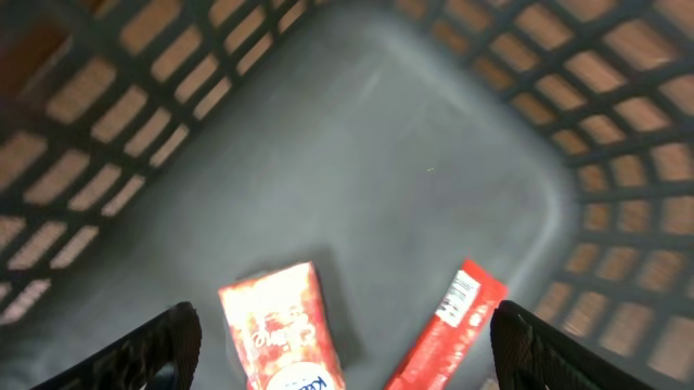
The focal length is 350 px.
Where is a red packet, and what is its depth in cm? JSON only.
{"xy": [475, 294], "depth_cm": 22.7}
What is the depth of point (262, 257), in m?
0.219
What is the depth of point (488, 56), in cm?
22.5
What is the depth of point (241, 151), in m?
0.223
